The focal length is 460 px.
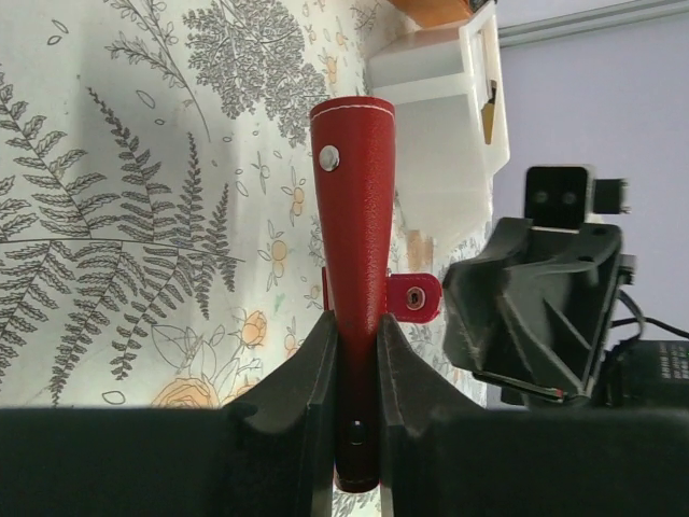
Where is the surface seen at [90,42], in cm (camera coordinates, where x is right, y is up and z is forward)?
(-8.4, 7.1, 15.7)

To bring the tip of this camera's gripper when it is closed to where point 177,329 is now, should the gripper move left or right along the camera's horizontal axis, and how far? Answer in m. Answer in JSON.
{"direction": "left", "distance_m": 0.072}

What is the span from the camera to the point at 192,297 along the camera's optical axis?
19.5cm

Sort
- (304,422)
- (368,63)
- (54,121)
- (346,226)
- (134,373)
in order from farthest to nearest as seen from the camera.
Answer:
(368,63), (134,373), (54,121), (346,226), (304,422)

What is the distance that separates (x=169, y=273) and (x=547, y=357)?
162 millimetres

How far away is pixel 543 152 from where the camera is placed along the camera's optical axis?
0.80 meters

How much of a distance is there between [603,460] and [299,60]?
0.27 metres

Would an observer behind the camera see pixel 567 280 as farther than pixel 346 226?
Yes

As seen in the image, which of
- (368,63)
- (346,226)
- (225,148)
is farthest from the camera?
(368,63)

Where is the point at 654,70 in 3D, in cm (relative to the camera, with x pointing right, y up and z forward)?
(51.6, 31.3, 74.1)

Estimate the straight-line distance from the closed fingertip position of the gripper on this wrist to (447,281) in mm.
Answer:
57

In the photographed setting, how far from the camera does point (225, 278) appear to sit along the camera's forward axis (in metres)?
0.21

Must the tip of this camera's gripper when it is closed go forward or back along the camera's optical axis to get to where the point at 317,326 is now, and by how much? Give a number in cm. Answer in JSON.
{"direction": "back", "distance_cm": 2.2}

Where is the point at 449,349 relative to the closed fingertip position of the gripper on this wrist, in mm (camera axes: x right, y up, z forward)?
(50, -27, 91)

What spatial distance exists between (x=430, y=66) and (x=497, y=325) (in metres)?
0.18

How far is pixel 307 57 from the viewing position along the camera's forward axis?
27.3 centimetres

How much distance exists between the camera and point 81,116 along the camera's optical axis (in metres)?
0.15

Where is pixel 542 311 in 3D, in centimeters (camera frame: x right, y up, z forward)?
(8.9, -2.4, 20.3)

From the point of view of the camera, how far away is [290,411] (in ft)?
0.24

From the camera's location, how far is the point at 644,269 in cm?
70.6

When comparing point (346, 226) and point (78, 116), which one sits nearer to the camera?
point (346, 226)

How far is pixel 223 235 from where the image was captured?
211 millimetres

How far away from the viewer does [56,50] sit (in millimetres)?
147

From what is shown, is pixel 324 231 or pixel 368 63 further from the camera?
pixel 368 63

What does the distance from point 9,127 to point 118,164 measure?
0.04 meters

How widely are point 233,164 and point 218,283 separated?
0.183 ft

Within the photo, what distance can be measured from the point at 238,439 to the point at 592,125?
887 mm
